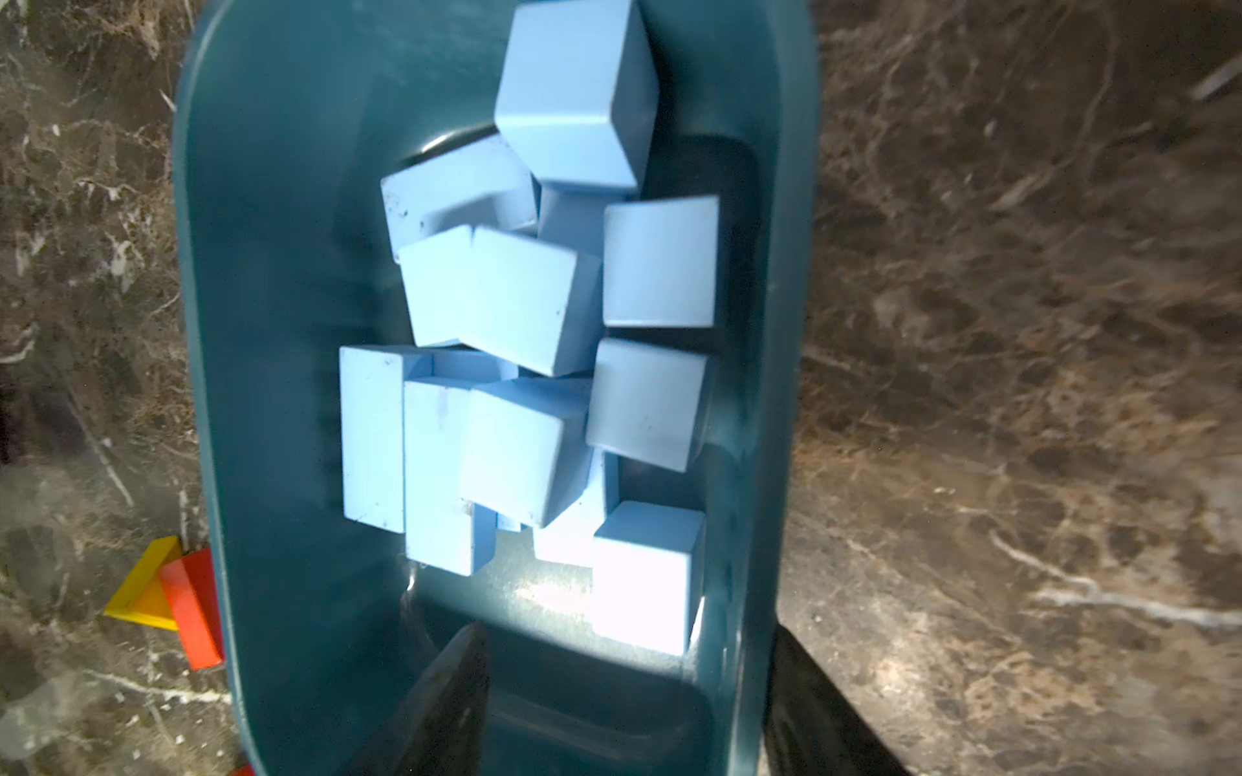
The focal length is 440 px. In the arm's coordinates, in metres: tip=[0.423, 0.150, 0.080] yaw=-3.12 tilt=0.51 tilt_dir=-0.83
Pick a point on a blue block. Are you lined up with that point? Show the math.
Blue block: pixel (579, 87)
Going straight down, the gripper lands at: (656, 578)
Offset right in the picture ~ -0.015 m
Offset up in the picture ~ 0.117 m
Picture right, in the arm's axes = (cos(yaw), sin(yaw)) = (cos(-3.12), sin(-3.12)) = (-1.000, -0.022)
Picture up, in the arm's axes = (-sin(yaw), cos(yaw)) = (0.022, -1.000)
Move = offset right * picture right + offset up * picture up = -0.015 * (-1.000, -0.022) + 0.117 * (0.022, -1.000) = (0.018, -0.117) m
New position = tip + move = (0.423, 0.150) + (0.018, -0.117) = (0.441, 0.033) m
Distance to move = sqrt(0.018**2 + (-0.117)**2) = 0.118 m
Lined up (within 0.02 m)? 0.118 >= 0.02, so no
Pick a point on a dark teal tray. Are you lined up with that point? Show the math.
Dark teal tray: pixel (321, 90)
Going straight down, the gripper lands at: (656, 578)
Offset right in the picture ~ -0.104 m
Offset up in the picture ~ 0.134 m
Picture right, in the arm's axes = (cos(yaw), sin(yaw)) = (cos(-3.12), sin(-3.12)) = (-1.000, -0.022)
Picture up, in the arm's axes = (-sin(yaw), cos(yaw)) = (0.022, -1.000)
Move = offset right * picture right + offset up * picture up = -0.104 * (-1.000, -0.022) + 0.134 * (0.022, -1.000) = (0.107, -0.132) m
New position = tip + move = (0.423, 0.150) + (0.107, -0.132) = (0.530, 0.018) m
Distance to move = sqrt(0.107**2 + (-0.132)**2) = 0.170 m
Lined up (within 0.02 m)? 0.170 >= 0.02, so no
